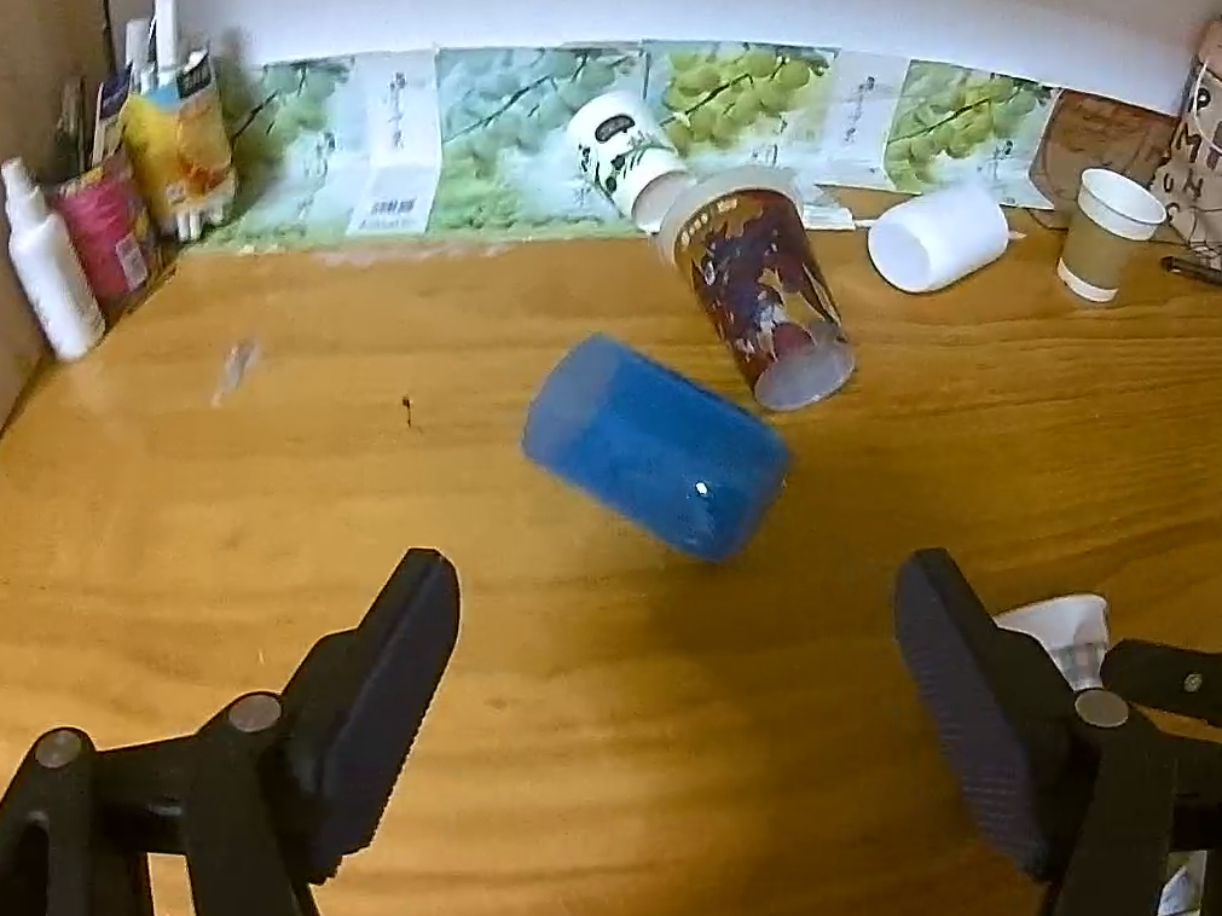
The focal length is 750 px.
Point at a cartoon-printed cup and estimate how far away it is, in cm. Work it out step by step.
Pixel: (730, 233)
Opposite edges: (711, 178), (797, 408)
Size in the image = √((797 − 711)² + (408 − 178)²) = 246 px
Physical size ≈ 13.3 cm
Depth = focal length × physical size ÷ size in the image = 750 × 13.3 ÷ 246 = 40.5 cm
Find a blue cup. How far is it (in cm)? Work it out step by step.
Pixel: (617, 424)
Opposite edges: (616, 510), (694, 382)
Size in the image = √((694 − 616)² + (510 − 382)²) = 150 px
Physical size ≈ 6.4 cm
Depth = focal length × physical size ÷ size in the image = 750 × 6.4 ÷ 150 = 32.0 cm
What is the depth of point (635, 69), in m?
0.52
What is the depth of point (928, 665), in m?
0.10
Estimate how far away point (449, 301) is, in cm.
43.5
